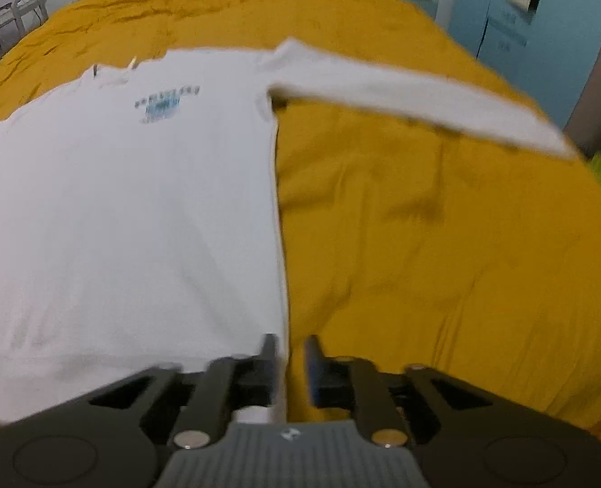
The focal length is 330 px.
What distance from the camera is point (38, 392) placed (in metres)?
0.142

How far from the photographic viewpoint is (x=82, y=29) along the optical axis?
0.811 m

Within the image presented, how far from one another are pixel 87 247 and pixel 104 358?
10.0 centimetres

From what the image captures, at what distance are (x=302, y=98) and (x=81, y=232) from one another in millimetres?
270

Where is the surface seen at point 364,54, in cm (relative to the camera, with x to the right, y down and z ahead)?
(11.2, -32.9, 50.5)

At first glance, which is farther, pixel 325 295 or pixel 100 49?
pixel 100 49

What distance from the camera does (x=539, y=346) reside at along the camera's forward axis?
0.170 m

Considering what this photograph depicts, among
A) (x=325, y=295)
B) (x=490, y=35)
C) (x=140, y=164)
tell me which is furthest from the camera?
(x=490, y=35)

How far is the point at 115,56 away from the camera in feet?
1.856

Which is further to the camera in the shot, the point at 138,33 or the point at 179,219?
the point at 138,33

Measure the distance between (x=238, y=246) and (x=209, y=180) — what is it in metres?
0.082

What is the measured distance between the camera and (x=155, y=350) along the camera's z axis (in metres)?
0.167

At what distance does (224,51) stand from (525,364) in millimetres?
584

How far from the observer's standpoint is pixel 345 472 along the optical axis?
1.80 inches

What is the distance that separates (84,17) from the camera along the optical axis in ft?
2.749

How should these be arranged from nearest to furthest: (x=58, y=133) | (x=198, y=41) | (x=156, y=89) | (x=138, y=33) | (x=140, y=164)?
(x=140, y=164)
(x=58, y=133)
(x=156, y=89)
(x=198, y=41)
(x=138, y=33)

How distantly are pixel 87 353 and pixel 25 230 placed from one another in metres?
0.156

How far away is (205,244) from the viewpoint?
8.57 inches

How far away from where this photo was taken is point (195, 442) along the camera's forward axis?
0.052m

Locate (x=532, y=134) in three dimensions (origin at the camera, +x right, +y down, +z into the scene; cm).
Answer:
(31.4, -15.3, 35.6)

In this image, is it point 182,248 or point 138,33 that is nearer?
point 182,248

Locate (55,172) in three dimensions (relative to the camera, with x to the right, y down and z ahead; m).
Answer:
(-0.272, -0.085, 0.294)

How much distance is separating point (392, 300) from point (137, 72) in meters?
0.549
